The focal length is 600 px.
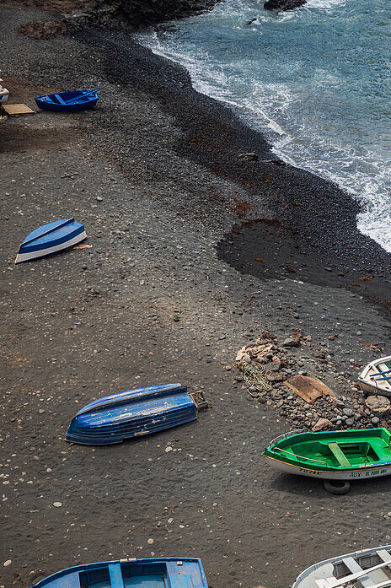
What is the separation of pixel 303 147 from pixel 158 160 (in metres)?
7.55

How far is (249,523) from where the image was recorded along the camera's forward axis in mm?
12212

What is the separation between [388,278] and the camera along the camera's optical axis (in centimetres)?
2052

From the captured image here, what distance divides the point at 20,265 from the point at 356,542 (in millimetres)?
12670

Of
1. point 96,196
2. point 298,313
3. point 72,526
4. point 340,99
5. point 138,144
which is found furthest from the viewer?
point 340,99

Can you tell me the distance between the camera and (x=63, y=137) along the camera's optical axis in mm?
27000

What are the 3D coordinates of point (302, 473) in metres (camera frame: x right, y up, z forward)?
(2.35, -3.96, 13.01)

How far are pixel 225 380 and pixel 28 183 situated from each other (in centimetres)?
1216

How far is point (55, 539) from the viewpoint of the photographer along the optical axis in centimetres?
1173

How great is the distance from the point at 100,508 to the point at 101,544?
0.85 meters

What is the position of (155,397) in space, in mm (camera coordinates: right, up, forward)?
(-956, -2493, 14342)

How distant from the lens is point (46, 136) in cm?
2688

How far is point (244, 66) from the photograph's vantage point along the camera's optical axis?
3759 centimetres

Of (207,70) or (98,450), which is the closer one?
(98,450)

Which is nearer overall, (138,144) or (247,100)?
(138,144)

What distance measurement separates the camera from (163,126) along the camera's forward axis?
1145 inches

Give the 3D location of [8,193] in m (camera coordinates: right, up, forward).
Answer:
(-6.83, 3.65, 22.24)

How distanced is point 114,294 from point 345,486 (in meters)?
8.78

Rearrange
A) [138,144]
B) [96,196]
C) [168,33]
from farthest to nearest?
[168,33] > [138,144] > [96,196]

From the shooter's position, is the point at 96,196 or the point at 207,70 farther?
the point at 207,70

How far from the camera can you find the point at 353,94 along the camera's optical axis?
1327 inches

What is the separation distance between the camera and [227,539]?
1188 centimetres

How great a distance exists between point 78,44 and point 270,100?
12.5 m
